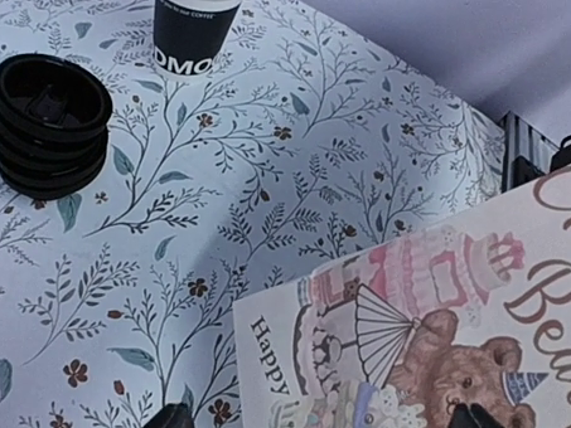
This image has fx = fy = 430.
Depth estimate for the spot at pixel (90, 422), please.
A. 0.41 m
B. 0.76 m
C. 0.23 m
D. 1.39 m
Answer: C
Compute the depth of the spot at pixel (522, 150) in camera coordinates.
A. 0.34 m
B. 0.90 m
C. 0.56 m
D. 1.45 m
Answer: C
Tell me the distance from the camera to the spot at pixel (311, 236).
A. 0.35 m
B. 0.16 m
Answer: A
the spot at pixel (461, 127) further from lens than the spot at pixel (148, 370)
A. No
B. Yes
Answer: B
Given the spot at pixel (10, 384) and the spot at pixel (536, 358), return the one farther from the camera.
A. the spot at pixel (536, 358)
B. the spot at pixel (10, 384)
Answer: B
